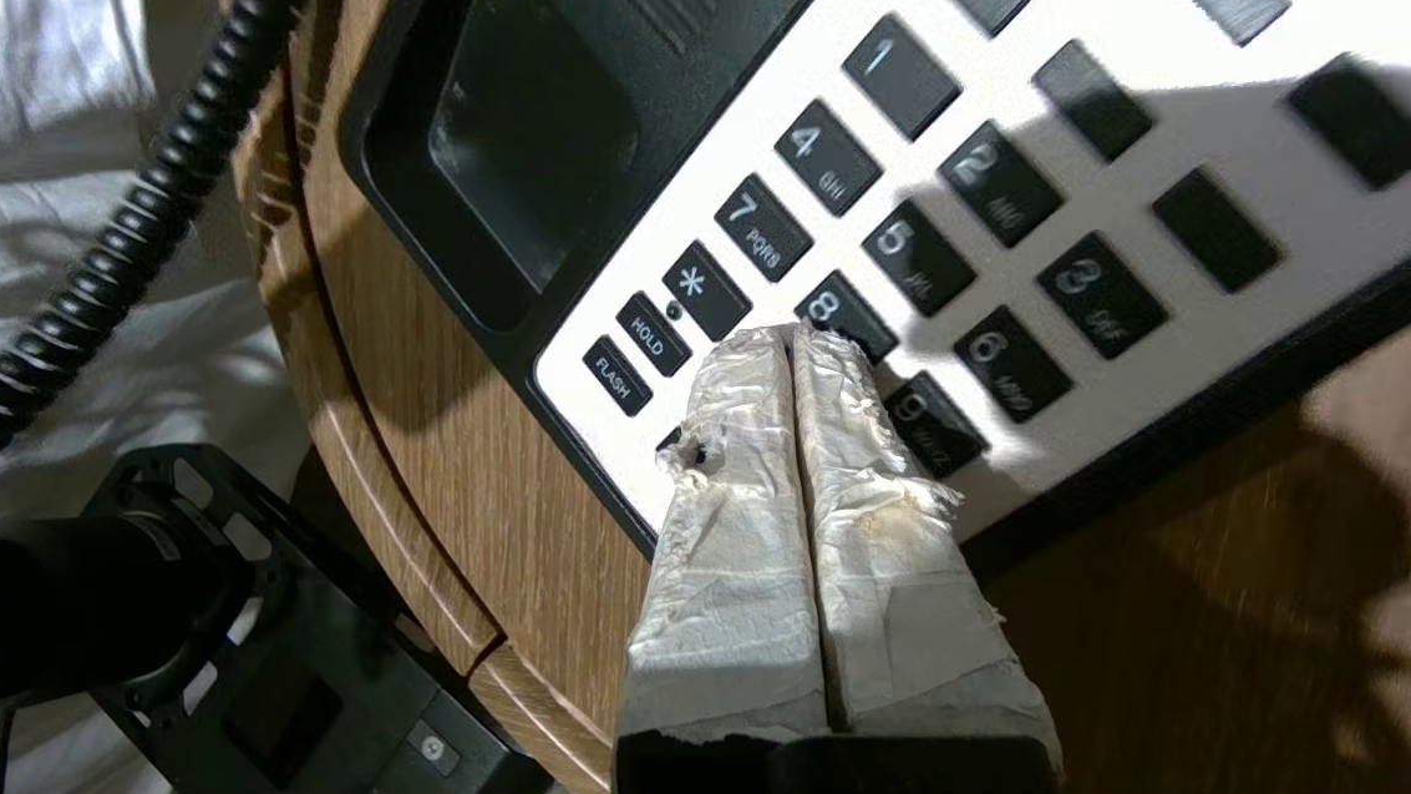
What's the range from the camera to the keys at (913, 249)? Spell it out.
Twelve centimetres.
